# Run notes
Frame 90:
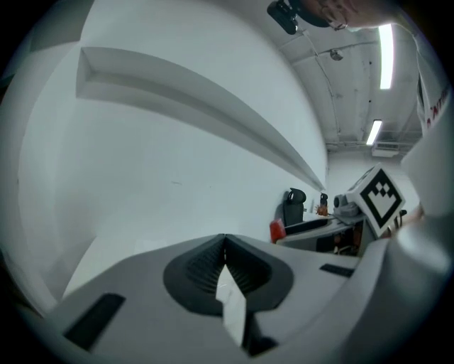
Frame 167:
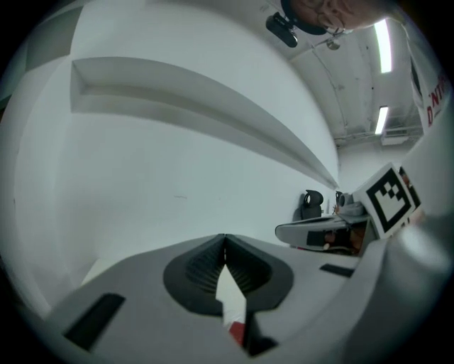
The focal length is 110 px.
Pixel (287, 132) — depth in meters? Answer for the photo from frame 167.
0.594
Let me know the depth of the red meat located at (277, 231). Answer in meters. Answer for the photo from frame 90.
0.173
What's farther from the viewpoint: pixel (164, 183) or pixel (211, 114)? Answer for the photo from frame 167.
pixel (211, 114)
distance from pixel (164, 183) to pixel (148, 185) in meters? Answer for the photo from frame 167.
0.058
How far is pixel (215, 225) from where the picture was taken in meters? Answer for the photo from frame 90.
0.594
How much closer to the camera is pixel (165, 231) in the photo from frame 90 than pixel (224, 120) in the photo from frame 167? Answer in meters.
0.083
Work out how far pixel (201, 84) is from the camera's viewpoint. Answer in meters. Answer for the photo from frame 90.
0.361
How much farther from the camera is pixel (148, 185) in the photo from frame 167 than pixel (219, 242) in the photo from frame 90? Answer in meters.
0.244
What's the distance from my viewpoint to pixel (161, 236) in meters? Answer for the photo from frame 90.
0.416
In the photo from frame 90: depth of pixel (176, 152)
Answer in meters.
0.443
